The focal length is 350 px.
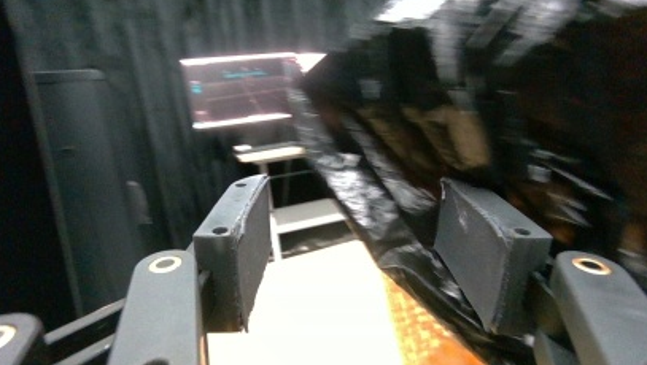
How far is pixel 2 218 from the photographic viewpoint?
103.4cm

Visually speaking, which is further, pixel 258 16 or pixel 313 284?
pixel 258 16

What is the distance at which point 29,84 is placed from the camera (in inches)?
40.67

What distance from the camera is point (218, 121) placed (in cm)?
177.5

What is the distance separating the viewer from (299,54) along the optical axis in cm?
189.5

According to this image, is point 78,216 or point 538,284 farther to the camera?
point 78,216

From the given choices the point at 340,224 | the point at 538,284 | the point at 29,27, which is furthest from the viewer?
the point at 340,224

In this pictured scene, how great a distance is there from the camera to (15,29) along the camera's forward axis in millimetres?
1002

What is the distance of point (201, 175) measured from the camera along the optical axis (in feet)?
6.578

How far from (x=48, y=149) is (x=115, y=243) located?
1.354 ft

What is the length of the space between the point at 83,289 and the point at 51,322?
148 mm

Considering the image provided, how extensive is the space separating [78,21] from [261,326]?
2041mm

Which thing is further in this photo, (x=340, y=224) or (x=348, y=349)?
(x=340, y=224)

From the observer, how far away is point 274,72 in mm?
1847

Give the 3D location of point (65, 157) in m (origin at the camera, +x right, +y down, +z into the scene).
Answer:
(-0.928, -0.089, 1.223)

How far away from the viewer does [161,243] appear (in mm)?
1852

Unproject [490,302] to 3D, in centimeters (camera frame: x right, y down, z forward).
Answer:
(3.6, 2.6, 7.5)

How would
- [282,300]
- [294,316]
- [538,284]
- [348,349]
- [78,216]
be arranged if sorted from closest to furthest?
[538,284], [348,349], [294,316], [282,300], [78,216]

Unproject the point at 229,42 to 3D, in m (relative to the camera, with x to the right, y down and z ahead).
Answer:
(-0.536, -0.803, 1.960)

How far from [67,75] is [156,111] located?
67.8 cm

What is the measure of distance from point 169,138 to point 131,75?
0.383 metres

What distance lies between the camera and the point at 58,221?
1.107m

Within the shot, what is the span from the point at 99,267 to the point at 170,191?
736 millimetres
